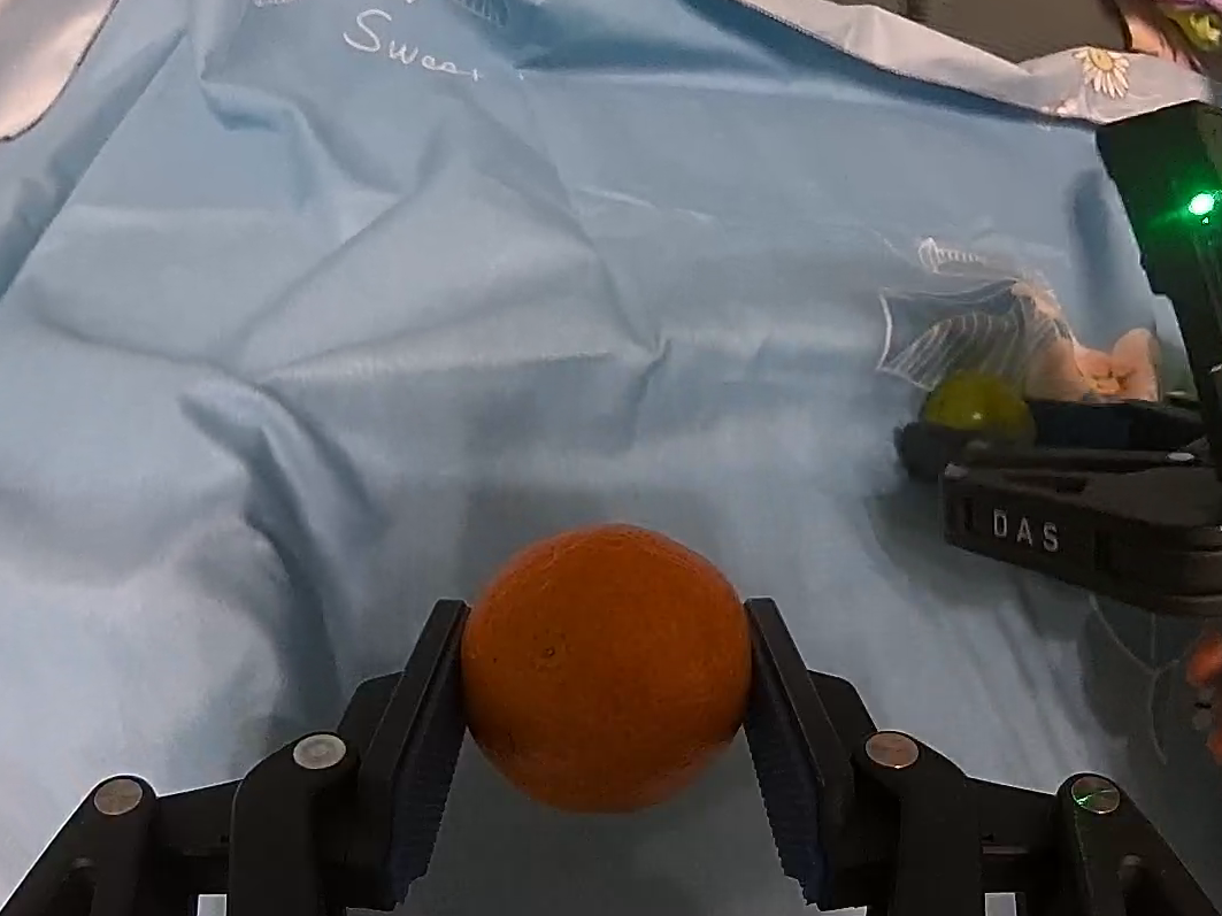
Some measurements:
What's the actual width across the orange fruit seen at (604, 655)?
A. 7 cm B. 4 cm
B.

How far is the blue flowered cloth seen at (221, 459) from where the picture was taken?
A. 27 cm B. 14 cm C. 7 cm
B.

which one is more distant the yellow-green fruit seen at (974, 401) or the orange fruit seen at (604, 655)
A. the yellow-green fruit B. the orange fruit
A.

